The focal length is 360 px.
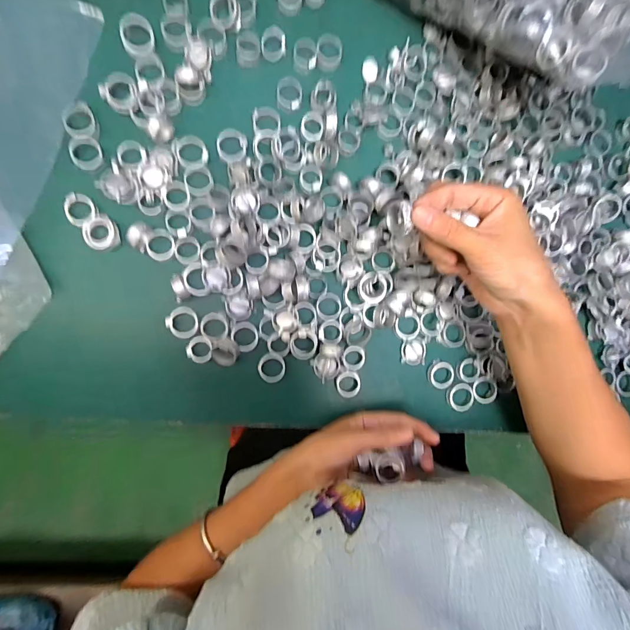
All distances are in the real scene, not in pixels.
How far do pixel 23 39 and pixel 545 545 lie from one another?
1.871 feet

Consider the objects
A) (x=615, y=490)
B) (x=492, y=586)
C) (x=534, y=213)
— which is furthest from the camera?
(x=534, y=213)

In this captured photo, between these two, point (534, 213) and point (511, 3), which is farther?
point (534, 213)

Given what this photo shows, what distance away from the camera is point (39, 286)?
1.027ft

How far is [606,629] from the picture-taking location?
0.18 meters

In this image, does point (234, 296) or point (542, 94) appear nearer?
point (234, 296)

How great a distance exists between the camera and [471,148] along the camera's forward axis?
390 millimetres

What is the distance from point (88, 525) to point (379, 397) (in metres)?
1.06

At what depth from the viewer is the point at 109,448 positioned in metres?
0.97

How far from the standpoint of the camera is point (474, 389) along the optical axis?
0.38m

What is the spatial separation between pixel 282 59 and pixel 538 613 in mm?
460

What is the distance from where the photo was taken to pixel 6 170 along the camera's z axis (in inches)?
12.93

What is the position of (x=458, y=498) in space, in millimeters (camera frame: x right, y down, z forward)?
(96, 124, 236)

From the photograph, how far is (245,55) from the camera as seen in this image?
0.35 metres

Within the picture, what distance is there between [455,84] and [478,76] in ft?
0.12

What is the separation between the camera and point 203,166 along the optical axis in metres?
0.34

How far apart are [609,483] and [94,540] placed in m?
1.23

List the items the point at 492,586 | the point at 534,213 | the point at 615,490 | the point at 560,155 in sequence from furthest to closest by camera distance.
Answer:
the point at 560,155 > the point at 534,213 > the point at 615,490 > the point at 492,586

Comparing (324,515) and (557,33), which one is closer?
(324,515)

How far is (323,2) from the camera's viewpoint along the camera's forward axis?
0.37 m

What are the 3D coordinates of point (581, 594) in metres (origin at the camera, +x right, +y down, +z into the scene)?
(0.148, 0.155, 0.191)

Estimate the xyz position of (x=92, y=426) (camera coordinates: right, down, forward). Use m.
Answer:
(-0.216, 0.109, 0.352)

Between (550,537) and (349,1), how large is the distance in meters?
0.48
